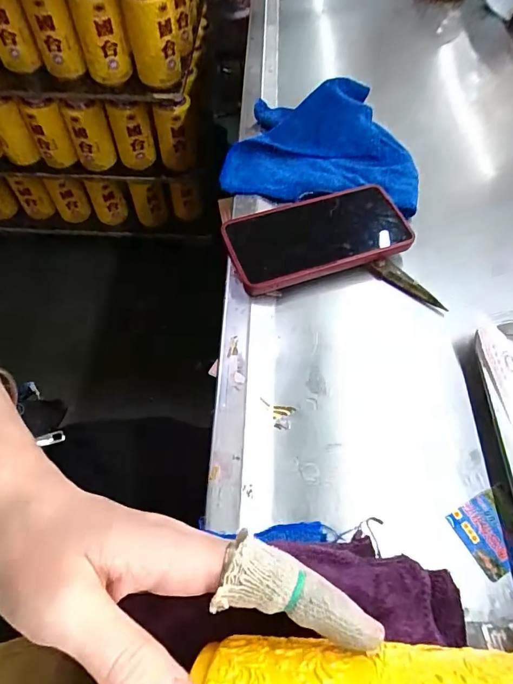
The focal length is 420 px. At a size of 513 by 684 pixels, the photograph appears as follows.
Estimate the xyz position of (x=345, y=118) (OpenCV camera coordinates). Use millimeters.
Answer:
(101, -254, 478)

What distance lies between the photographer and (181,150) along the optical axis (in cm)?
99.2

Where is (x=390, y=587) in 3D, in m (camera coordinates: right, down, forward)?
(0.076, 0.138, 0.237)

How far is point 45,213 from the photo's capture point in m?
1.19

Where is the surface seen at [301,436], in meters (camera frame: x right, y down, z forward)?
(0.033, 0.071, 0.312)

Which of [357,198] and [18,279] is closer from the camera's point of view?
[357,198]

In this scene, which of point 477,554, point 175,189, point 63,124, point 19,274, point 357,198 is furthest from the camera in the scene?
point 19,274

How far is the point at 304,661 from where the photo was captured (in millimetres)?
165

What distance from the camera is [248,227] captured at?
39.3 centimetres

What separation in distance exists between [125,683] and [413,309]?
334 mm

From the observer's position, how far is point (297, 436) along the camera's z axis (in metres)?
0.31

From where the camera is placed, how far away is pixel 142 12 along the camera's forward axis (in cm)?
74.9

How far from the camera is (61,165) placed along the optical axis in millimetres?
1014

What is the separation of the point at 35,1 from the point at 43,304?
33.08 inches

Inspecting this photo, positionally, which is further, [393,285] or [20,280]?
[20,280]

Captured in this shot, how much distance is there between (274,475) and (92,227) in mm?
1123

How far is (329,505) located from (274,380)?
0.327 feet

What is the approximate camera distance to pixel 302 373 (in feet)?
1.11

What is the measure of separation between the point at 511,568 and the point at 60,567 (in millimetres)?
274

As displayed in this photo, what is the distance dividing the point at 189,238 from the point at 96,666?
114.5 centimetres

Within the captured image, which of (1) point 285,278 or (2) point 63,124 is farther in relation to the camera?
(2) point 63,124

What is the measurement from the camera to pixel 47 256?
4.176 ft

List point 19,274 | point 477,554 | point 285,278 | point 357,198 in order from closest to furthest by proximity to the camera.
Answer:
1. point 477,554
2. point 285,278
3. point 357,198
4. point 19,274
